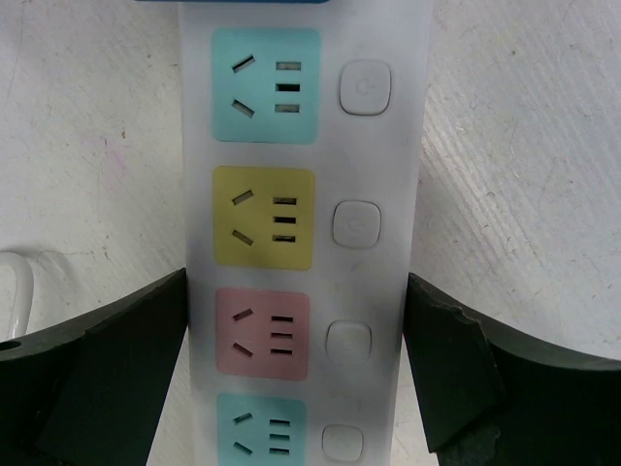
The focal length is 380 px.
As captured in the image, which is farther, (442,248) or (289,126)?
(442,248)

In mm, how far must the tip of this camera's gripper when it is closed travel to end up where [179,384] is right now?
94

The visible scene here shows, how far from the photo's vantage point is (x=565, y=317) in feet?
0.506

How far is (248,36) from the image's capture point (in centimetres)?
11.4

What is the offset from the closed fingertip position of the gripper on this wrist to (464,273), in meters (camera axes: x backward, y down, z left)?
(-0.007, -0.002, -0.070)

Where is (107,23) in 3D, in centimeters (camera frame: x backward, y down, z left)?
(-15.5, -8.9, 8.4)

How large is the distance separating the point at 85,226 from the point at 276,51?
4.97 inches

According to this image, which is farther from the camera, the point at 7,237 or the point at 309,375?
the point at 7,237

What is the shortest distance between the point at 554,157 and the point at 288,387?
131 mm

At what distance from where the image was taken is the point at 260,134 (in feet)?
0.398

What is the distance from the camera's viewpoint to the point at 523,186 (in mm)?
145

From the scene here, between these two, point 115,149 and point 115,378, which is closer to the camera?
point 115,378

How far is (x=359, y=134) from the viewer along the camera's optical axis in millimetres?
119

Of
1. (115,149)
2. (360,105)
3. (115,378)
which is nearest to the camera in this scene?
(115,378)

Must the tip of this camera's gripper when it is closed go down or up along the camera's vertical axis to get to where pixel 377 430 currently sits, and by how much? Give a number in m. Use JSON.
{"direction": "down", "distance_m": 0.054}

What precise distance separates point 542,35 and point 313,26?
3.29 inches

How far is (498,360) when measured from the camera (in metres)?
0.073

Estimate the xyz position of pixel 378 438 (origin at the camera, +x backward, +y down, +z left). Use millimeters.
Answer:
(-141, 74, -25)

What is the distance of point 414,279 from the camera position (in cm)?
13.6

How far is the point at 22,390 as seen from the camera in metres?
0.063

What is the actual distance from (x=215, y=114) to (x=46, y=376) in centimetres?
8.5

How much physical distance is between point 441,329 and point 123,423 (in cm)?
8.7

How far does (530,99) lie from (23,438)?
6.77 inches

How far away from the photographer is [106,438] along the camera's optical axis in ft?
0.291

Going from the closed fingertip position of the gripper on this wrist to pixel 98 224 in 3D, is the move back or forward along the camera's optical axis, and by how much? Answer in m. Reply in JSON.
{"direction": "forward", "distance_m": 0.028}

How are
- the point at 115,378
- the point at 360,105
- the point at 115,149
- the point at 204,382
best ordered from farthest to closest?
1. the point at 115,149
2. the point at 204,382
3. the point at 360,105
4. the point at 115,378

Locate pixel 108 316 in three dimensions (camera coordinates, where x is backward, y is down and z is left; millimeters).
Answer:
(-96, 20, 52)
